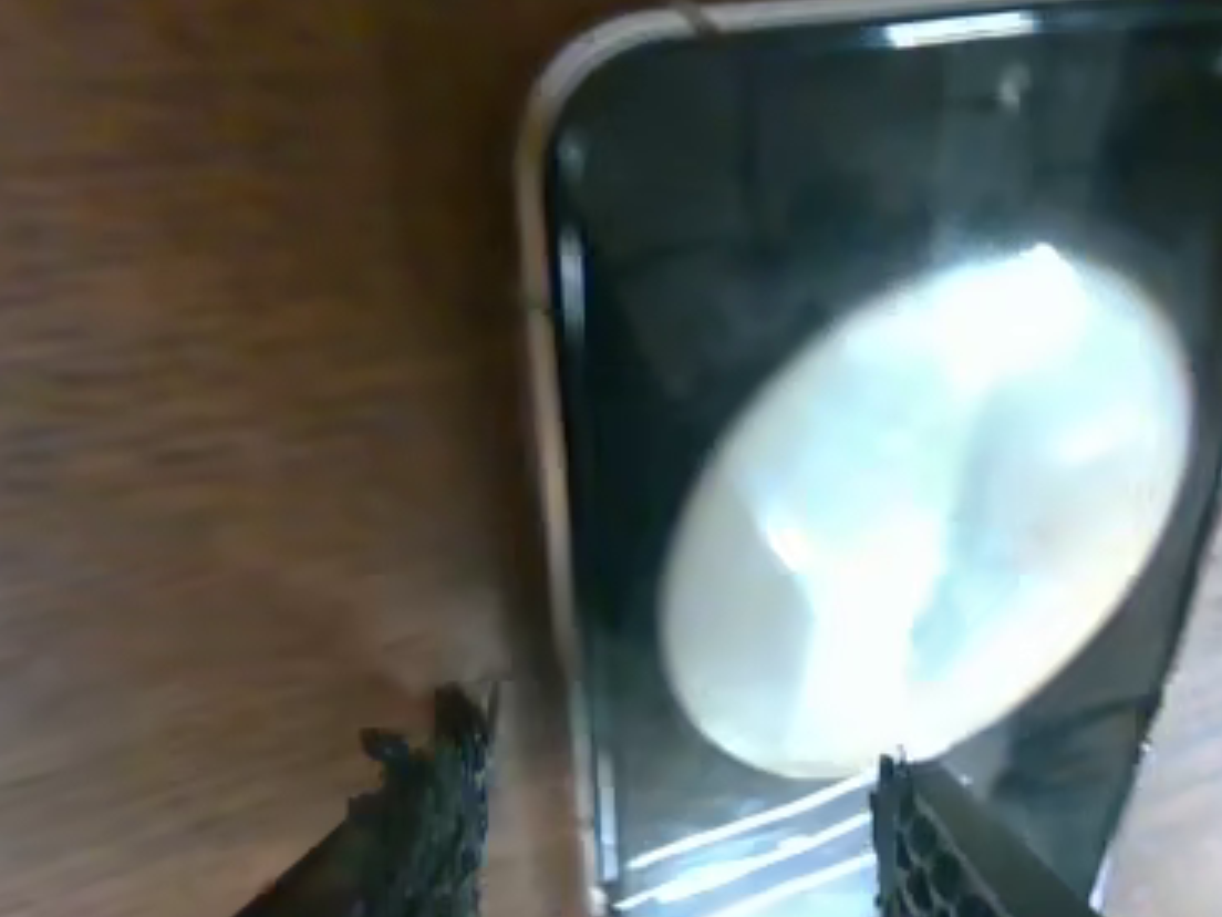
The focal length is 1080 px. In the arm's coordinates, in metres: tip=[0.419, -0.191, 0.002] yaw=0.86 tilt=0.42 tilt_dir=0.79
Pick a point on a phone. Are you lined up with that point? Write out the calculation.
Phone: pixel (911, 214)
Where the gripper would land: (672, 779)
Gap right in the picture ≈ 0.017 m
Gap up in the picture ≈ 0.053 m
Picture right, in the arm's axes = (cos(yaw), sin(yaw)) = (cos(0.86), sin(0.86)) = (0.652, 0.758)
Picture up, in the arm's axes = (-sin(yaw), cos(yaw)) = (-0.758, 0.652)
Move = gap right × picture right + gap up × picture up = 0.017 × (0.652, 0.758) + 0.053 × (-0.758, 0.652) = (-0.029, 0.047) m
New position = tip + move = (0.419, -0.191) + (-0.029, 0.047) = (0.390, -0.144) m
Distance to move = √((-0.029)² + 0.047²) = 0.055 m
Lined up (within 0.02 m)? 0.055 ≥ 0.02, so no
